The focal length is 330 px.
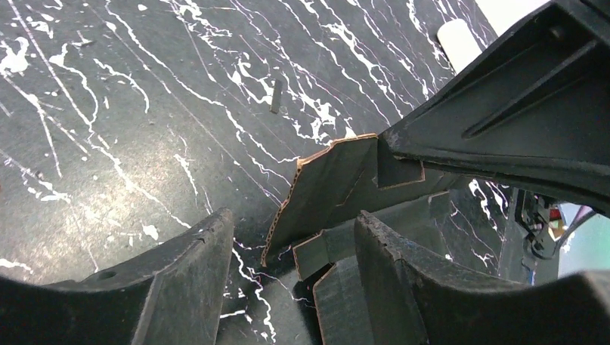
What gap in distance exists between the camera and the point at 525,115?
12.3 cm

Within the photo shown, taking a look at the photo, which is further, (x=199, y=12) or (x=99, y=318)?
(x=199, y=12)

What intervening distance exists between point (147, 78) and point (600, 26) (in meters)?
0.213

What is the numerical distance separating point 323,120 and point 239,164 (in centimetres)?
9.3

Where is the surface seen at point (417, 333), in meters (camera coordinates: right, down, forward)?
(0.025, 0.036, 0.072)

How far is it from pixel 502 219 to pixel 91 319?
0.467 metres

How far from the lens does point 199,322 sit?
0.315 ft

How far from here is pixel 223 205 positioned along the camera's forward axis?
0.205m

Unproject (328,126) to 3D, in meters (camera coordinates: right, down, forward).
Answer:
(0.020, -0.039, 0.281)

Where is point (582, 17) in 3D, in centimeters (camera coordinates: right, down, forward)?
(9.0, -5.1, 10.8)

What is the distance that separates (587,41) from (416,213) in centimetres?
20.5

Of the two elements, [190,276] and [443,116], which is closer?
[190,276]

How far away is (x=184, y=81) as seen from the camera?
214 millimetres

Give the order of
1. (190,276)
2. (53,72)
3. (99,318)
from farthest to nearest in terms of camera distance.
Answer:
(53,72), (190,276), (99,318)

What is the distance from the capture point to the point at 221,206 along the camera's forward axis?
204 millimetres

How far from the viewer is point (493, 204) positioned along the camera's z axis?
1.365 feet

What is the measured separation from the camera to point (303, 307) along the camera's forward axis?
21.7 cm

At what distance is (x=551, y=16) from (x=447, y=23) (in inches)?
16.95

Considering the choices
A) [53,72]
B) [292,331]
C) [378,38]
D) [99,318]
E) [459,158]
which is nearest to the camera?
[99,318]

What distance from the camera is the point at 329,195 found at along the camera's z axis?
186 millimetres

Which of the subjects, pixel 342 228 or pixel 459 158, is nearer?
pixel 459 158

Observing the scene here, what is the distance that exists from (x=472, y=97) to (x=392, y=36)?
11.24 inches

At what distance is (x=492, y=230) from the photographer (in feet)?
1.298
